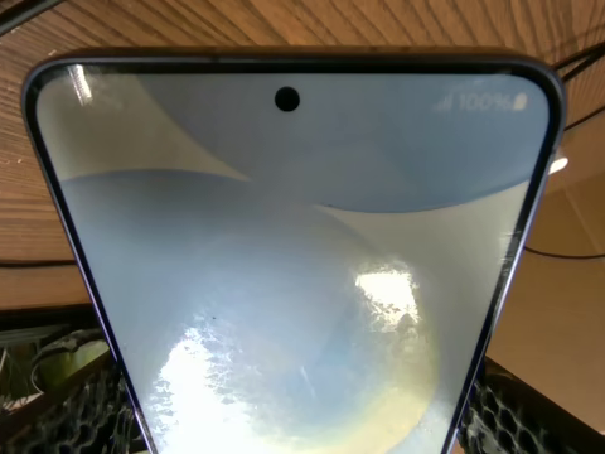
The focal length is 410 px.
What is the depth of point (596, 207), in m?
0.76
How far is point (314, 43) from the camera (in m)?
0.18
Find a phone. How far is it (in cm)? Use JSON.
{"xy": [296, 191], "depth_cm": 6.7}
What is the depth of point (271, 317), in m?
0.08
